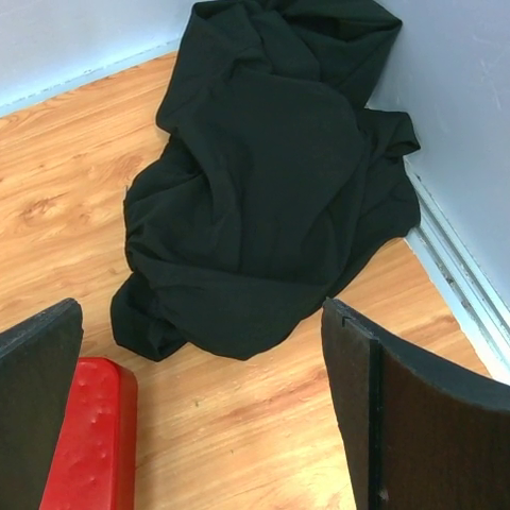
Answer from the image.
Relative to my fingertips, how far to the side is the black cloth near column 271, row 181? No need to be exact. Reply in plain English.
58 mm right.
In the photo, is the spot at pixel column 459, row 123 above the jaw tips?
Yes.
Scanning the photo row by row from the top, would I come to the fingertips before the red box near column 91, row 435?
Yes.
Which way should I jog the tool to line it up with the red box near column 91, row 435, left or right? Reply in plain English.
Going by the photo, left.
